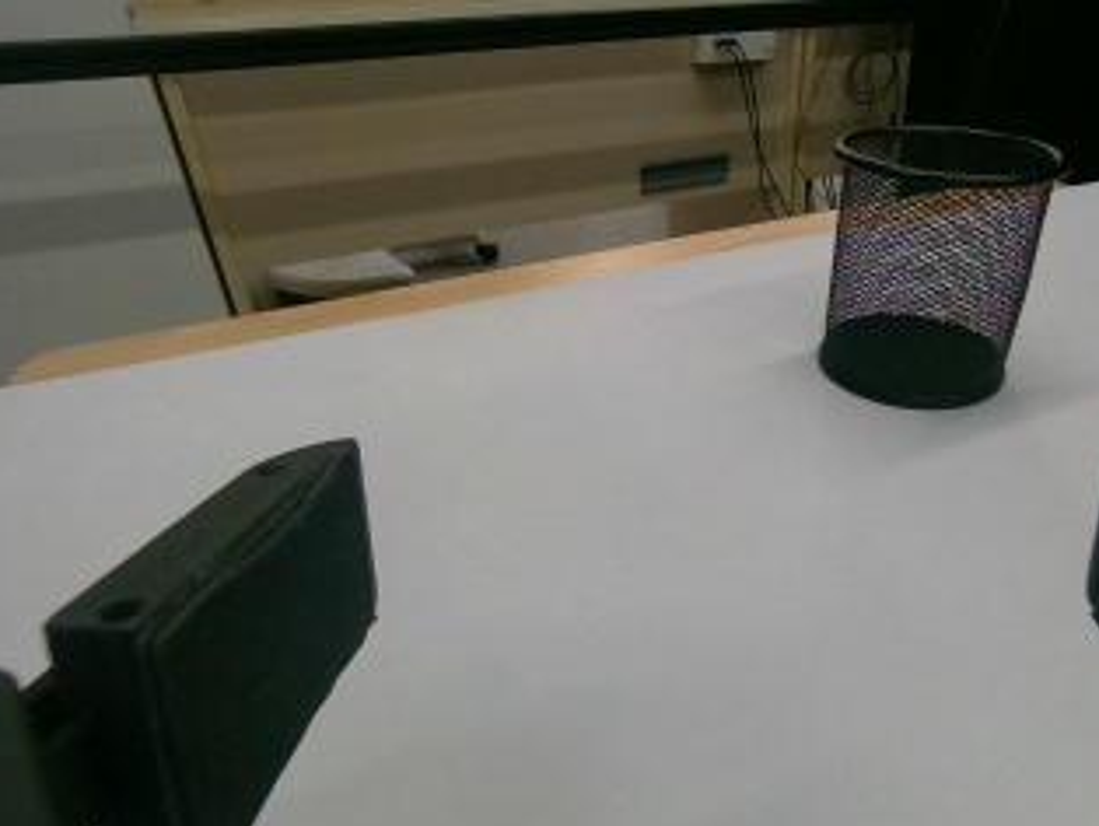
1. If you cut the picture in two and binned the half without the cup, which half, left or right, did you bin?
Left
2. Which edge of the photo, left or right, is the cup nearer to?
Right
